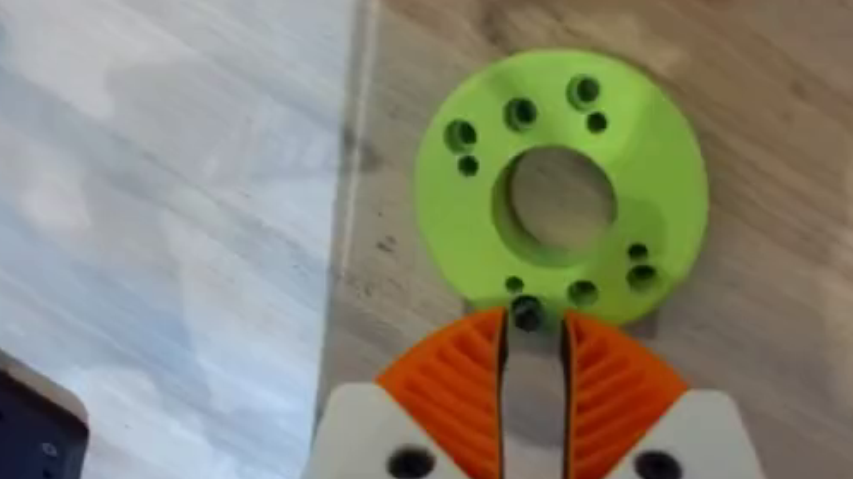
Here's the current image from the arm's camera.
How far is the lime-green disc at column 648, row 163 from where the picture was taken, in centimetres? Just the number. 18.6
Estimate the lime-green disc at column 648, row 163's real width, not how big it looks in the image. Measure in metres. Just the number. 0.090
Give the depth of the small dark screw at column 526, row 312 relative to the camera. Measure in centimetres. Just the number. 20.0
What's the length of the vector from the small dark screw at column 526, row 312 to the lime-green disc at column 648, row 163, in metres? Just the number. 0.059
